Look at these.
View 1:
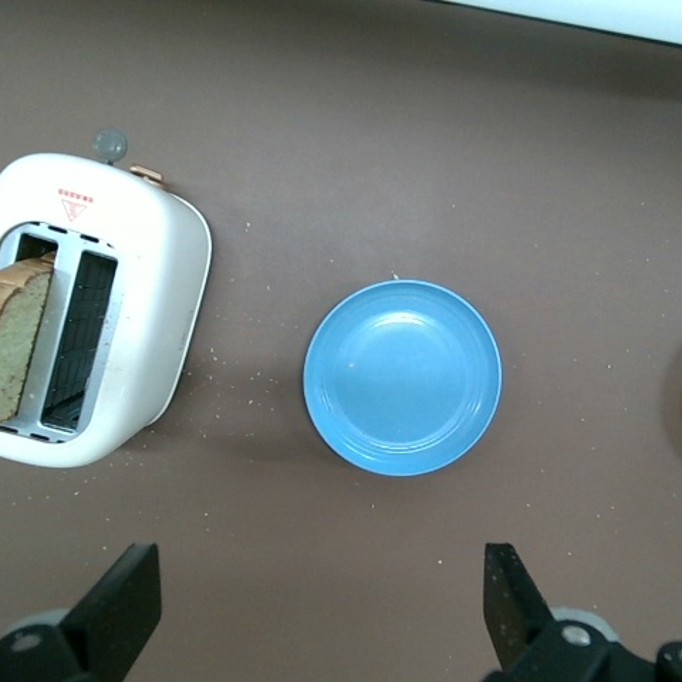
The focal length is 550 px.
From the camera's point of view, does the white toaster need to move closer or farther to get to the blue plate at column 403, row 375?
farther
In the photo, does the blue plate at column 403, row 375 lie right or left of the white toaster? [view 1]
right
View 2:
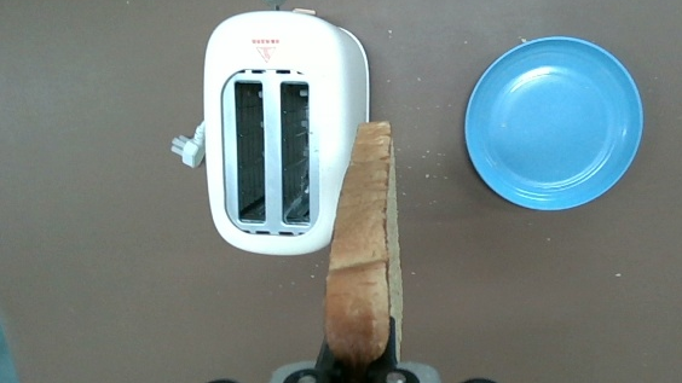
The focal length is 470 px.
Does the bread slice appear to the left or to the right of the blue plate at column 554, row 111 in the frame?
left
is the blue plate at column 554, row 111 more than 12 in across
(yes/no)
no
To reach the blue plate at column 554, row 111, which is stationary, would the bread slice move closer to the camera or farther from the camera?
farther
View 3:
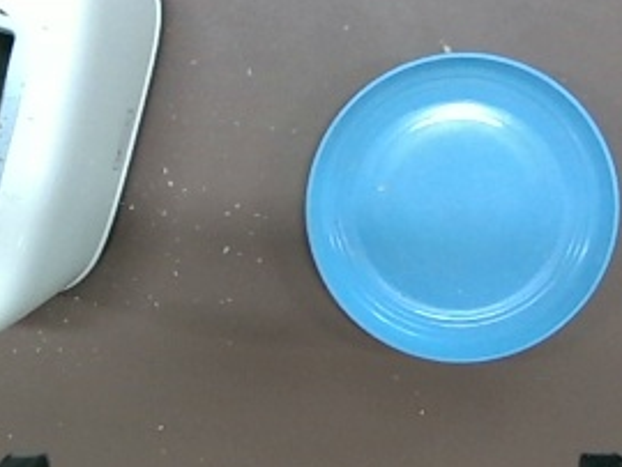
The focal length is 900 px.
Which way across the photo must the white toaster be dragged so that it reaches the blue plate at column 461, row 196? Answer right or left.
right
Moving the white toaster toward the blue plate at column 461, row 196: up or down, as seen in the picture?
down
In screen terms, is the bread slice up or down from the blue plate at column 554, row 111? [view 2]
down
